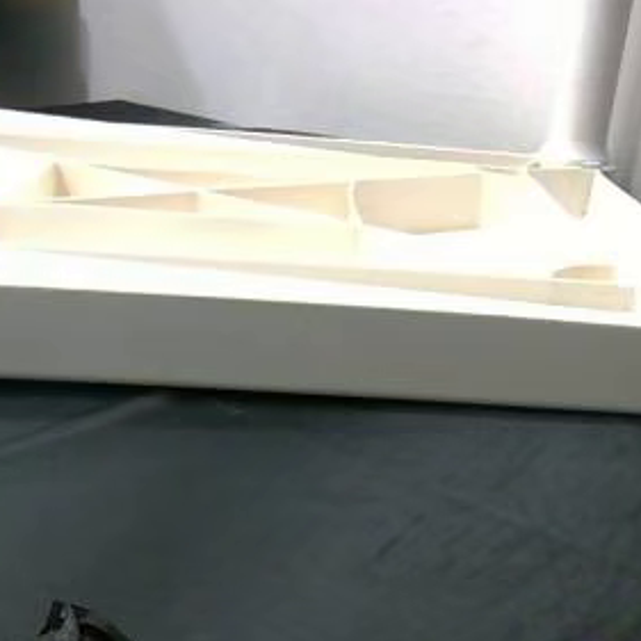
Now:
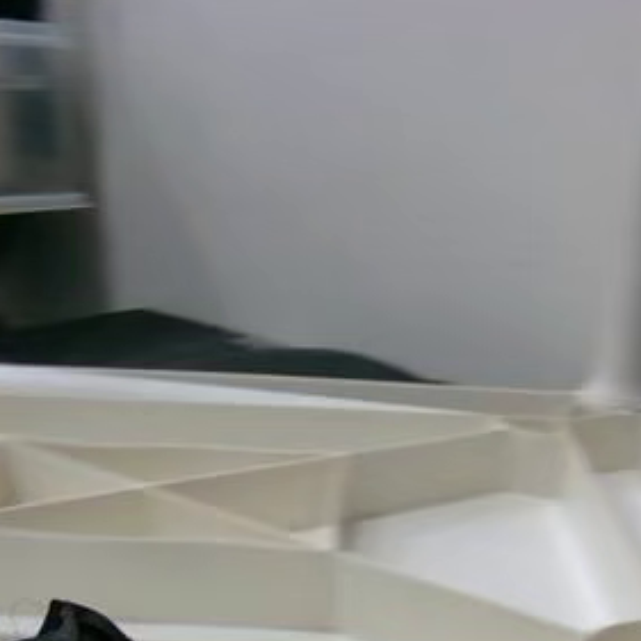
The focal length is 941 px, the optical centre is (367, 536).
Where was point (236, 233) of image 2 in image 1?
[215, 25]
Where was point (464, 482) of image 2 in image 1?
[446, 211]
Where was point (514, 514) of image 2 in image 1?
[488, 234]
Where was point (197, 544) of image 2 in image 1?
[254, 215]
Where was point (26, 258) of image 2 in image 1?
[0, 52]
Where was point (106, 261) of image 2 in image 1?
[83, 54]
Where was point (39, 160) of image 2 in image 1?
out of view
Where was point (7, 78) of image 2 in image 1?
out of view
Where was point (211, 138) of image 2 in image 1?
out of view
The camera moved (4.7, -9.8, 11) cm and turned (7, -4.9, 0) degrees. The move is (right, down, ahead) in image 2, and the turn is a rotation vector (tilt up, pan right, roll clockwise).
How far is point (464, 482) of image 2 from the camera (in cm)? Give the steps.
In image 1: (446, 211)
Lens distortion: small
Corrected for the turn = (446, 211) rotated by (-7, 4.9, 0) degrees = (524, 332)
Disparity in y = 332 − 482 = -150 px
Pixels from centre = 332 − 536 = -204 px
Depth = (focal length × move down − pixels from centre × move ahead) ÷ disparity = (941 × (-9.8) − (-204) × 11) ÷ (-150) = (-9221.8 − (-2244)) ÷ (-150) = -6977.8 ÷ (-150) = 46.5 cm
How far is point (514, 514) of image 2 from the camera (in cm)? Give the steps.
In image 1: (488, 234)
Lens distortion: small
Corrected for the turn = (488, 234) rotated by (-7, 4.9, 0) degrees = (566, 353)
Disparity in y = 353 − 514 = -161 px
Pixels from centre = 353 − 536 = -183 px
Depth = (focal length × move down − pixels from centre × move ahead) ÷ disparity = (941 × (-9.8) − (-183) × 11) ÷ (-161) = (-9221.8 − (-2013)) ÷ (-161) = -7208.8 ÷ (-161) = 44.8 cm
